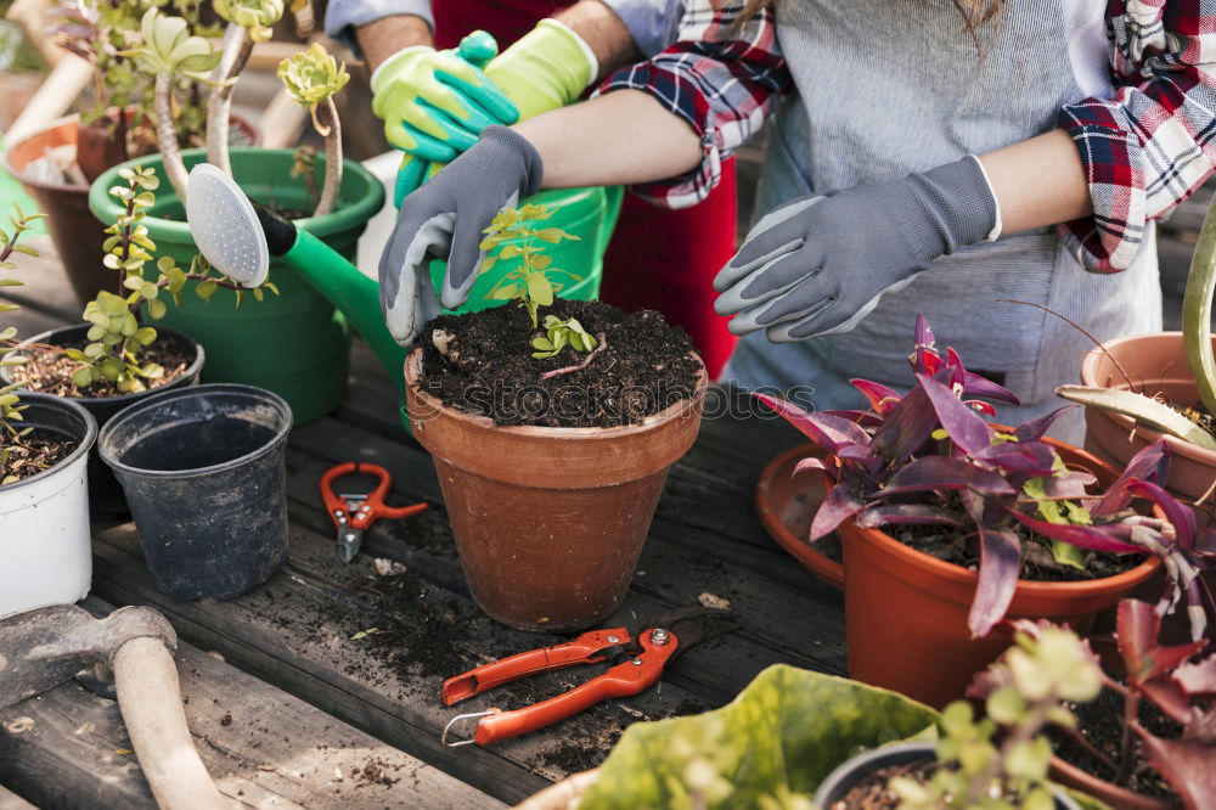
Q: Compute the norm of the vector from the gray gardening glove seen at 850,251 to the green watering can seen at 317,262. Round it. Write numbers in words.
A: Forty centimetres.
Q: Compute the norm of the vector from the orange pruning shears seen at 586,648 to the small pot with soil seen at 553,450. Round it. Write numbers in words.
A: Fourteen centimetres.
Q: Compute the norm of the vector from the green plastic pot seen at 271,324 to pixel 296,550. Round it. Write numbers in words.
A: Twenty-four centimetres.
